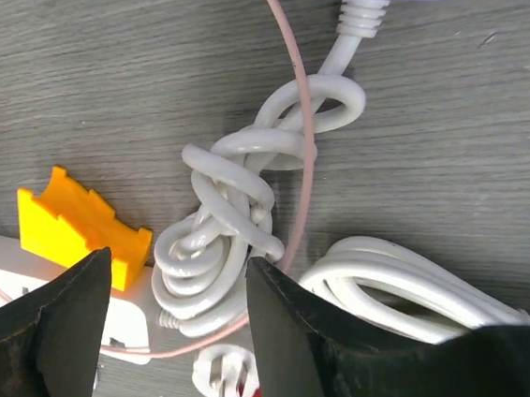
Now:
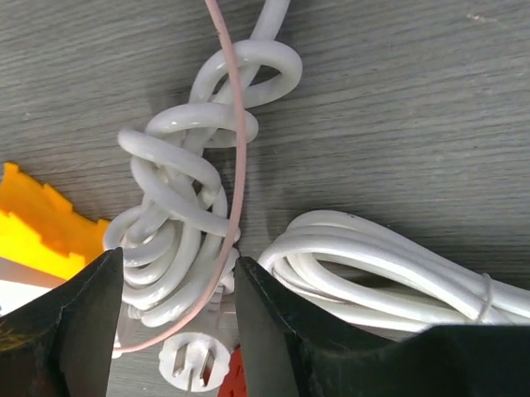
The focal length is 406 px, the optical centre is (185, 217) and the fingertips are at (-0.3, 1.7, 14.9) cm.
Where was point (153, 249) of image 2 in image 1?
[201, 262]
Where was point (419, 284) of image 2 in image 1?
[455, 314]
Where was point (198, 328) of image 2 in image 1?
[234, 340]
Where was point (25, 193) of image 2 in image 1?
[71, 197]
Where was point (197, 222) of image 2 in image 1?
[249, 240]
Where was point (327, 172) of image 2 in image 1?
[371, 201]
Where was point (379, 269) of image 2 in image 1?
[418, 297]
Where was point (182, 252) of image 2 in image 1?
[230, 266]
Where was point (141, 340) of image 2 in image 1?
[168, 348]
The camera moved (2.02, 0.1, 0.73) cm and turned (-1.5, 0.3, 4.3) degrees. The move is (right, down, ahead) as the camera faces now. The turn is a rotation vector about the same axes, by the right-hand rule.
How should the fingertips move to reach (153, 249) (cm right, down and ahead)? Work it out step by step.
Match in image 1: (201, 262)
Lens distortion: small
Without the rotation = (201, 262) rotated by (1.5, -0.3, -4.3) degrees = (202, 250)
Disparity in x = 202 - 153 = 49 px
Pixels from centre = 202 - 185 = 17 px
Depth = (focal length · move right - pixels from centre · move ahead) / disparity = (406 · 2.02 - 17 · 0.73) / 49 = (820.12 - 12.41) / 49 = 807.71 / 49 = 16.5 cm
Right of the camera = (x - centre x) · depth / focal length = (153 - 185) · 16.5 / 406 = -1.3 cm
Down from the camera = (y - centre y) · depth / focal length = (249 - 217) · 16.5 / 406 = 1.3 cm
From the fingertips = (right, down, depth) - fingertips = (-1.3, 1.3, 16.5) - (-0.3, 1.7, 14.9) = (-1.0, -0.4, 1.6) cm
Between the fingers? maybe
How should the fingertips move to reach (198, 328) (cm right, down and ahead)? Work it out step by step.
Match in image 1: (234, 340)
Lens distortion: small
Without the rotation = (234, 340) rotated by (1.5, -0.3, -4.3) degrees = (240, 325)
Disparity in x = 240 - 198 = 42 px
Pixels from centre = 240 - 185 = 55 px
Depth = (focal length · move right - pixels from centre · move ahead) / disparity = (406 · 2.02 - 55 · 0.73) / 42 = (820.12 - 40.15) / 42 = 779.97 / 42 = 18.6 cm
Right of the camera = (x - centre x) · depth / focal length = (198 - 185) · 18.6 / 406 = 0.6 cm
Down from the camera = (y - centre y) · depth / focal length = (328 - 217) · 18.6 / 406 = 5.1 cm
From the fingertips = (right, down, depth) - fingertips = (0.6, 5.1, 18.6) - (-0.3, 1.7, 14.9) = (0.9, 3.4, 3.7) cm
Between the fingers? no
